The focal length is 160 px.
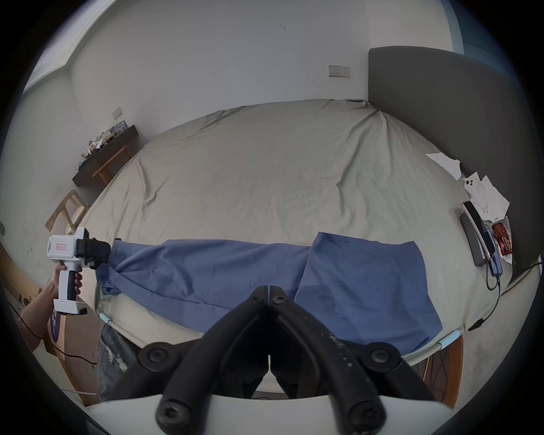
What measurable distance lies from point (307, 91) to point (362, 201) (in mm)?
1192

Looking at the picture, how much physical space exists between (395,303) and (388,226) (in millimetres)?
153

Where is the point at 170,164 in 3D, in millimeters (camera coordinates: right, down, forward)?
(-438, -233, 584)

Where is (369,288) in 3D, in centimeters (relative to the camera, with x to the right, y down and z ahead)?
(13.2, 9.6, 18.0)

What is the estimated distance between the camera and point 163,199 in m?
0.417

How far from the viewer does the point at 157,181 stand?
50.5 cm

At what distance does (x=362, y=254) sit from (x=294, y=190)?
201 millimetres

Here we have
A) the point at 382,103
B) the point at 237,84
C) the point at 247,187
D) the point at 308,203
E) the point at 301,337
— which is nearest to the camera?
the point at 301,337

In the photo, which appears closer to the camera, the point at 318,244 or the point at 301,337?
the point at 301,337

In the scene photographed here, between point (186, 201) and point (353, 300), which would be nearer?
point (353, 300)

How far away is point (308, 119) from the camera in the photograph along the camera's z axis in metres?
0.682

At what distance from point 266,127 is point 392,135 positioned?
0.565 meters

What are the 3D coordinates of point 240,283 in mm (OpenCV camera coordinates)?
(-46, 95, 216)

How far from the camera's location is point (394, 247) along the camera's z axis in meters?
0.213

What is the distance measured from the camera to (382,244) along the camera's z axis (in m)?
0.222

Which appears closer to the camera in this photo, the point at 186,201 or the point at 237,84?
the point at 186,201

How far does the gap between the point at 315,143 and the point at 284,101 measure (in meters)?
0.886

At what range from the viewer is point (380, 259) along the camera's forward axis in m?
0.203

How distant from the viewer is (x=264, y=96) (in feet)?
3.432

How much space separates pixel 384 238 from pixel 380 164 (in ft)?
0.837

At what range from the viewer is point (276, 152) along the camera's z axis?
1.578 ft

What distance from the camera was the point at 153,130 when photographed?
119.7cm

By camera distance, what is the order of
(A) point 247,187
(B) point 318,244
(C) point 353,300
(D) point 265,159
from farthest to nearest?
(D) point 265,159 → (A) point 247,187 → (B) point 318,244 → (C) point 353,300
